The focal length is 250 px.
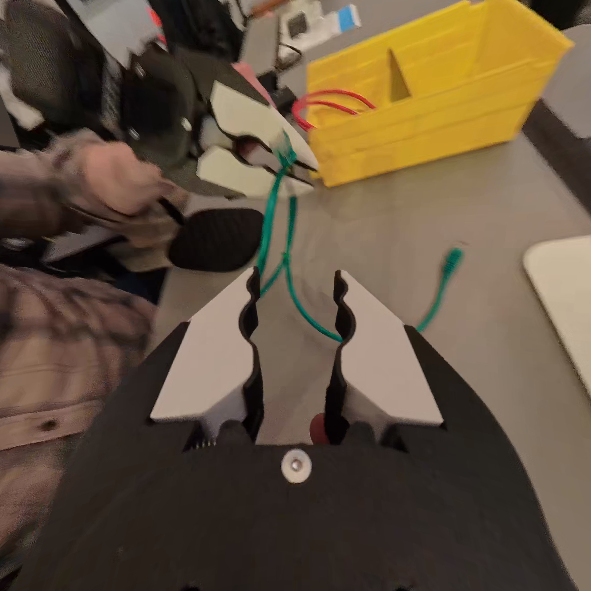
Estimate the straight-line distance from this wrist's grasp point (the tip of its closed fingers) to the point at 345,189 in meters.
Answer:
0.309

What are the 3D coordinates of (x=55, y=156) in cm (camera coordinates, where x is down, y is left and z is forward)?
(-19.7, 34.0, 35.1)

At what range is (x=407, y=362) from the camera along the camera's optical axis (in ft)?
0.255

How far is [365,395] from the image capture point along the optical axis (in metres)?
0.067

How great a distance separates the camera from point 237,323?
3.61 inches

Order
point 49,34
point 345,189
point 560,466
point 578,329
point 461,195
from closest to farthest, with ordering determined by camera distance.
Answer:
point 49,34 → point 560,466 → point 578,329 → point 461,195 → point 345,189

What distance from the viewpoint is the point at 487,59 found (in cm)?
38.1

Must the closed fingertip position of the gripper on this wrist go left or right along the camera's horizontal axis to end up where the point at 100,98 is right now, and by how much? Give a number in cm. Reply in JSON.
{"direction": "left", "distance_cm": 11.4}

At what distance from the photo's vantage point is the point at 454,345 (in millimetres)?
253

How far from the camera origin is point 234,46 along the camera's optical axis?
1.563 metres

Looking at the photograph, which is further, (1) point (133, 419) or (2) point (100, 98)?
(2) point (100, 98)

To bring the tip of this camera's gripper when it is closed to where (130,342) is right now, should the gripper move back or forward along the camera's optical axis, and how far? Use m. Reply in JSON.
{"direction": "forward", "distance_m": 0.210}

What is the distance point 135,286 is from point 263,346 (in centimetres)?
33.1

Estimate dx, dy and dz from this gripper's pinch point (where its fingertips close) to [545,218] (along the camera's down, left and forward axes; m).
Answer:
(-0.073, -0.286, 0.132)

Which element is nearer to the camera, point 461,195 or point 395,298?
point 395,298

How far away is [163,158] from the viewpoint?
7.64 inches

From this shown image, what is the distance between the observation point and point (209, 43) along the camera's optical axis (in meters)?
1.495

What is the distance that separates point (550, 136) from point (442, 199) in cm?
16.4

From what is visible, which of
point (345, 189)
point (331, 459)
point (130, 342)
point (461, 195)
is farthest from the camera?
point (345, 189)

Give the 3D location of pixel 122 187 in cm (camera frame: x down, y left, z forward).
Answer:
(-15.0, 24.2, 34.6)

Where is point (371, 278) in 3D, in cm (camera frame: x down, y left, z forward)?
(-2.2, -9.8, 31.7)

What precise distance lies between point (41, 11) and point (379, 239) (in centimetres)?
32.6

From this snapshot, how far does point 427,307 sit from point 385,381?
0.792 ft

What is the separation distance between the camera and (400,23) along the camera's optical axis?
73.0 cm

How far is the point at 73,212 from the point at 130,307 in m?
0.167

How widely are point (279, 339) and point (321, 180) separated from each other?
0.292 metres

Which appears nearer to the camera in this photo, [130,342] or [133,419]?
[133,419]
